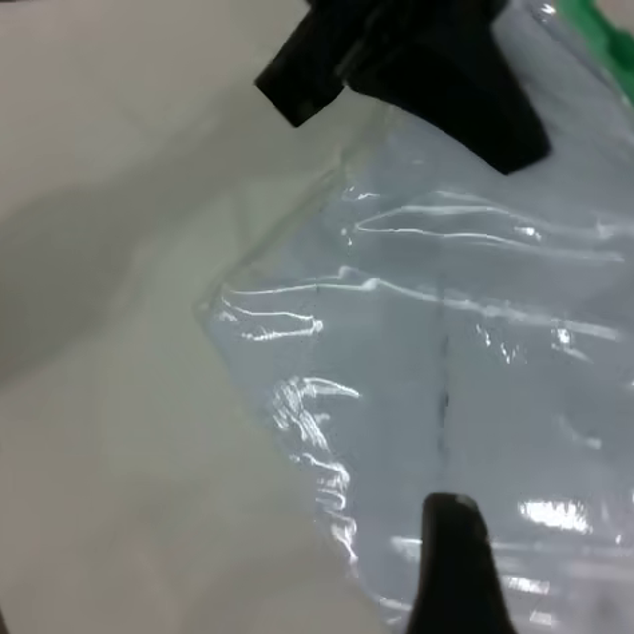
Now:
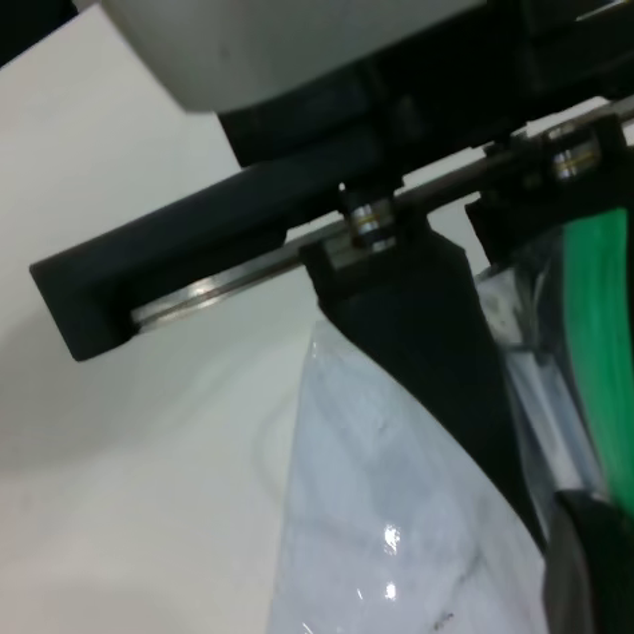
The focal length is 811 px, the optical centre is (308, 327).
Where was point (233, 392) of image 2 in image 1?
[168, 307]
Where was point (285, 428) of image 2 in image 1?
[222, 322]
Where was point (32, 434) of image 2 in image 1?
out of view
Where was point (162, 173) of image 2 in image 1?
[47, 142]
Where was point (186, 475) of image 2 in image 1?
[145, 382]
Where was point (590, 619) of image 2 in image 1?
on the gripper
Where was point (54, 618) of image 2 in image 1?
[56, 526]
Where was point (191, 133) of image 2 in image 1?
[66, 102]
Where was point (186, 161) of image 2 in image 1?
[68, 127]
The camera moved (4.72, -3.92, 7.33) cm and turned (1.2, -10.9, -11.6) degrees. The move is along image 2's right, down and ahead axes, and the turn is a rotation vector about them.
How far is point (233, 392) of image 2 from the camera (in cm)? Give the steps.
Match in image 1: (168, 307)
Lens distortion: small
With the camera's turn undone = (168, 307) rotated by (-1.2, 10.9, 11.6) degrees = (328, 312)
Disparity in x = 328 - 233 = 95 px
Pixels from centre = 328 - 308 = 20 px
Depth = (focal length · move right - pixels from centre · move ahead) / disparity = (811 · 4.72 - 20 · 7.33) / 95 = (3827.92 - 146.6) / 95 = 3681.32 / 95 = 38.8 cm
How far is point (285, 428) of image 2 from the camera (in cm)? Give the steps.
Match in image 1: (222, 322)
Lens distortion: small
With the camera's turn undone = (222, 322) rotated by (-1.2, 10.9, 11.6) degrees = (377, 337)
Disparity in x = 377 - 285 = 92 px
Pixels from centre = 377 - 308 = 69 px
Depth = (focal length · move right - pixels from centre · move ahead) / disparity = (811 · 4.72 - 69 · 7.33) / 92 = (3827.92 - 505.77) / 92 = 3322.15 / 92 = 36.1 cm
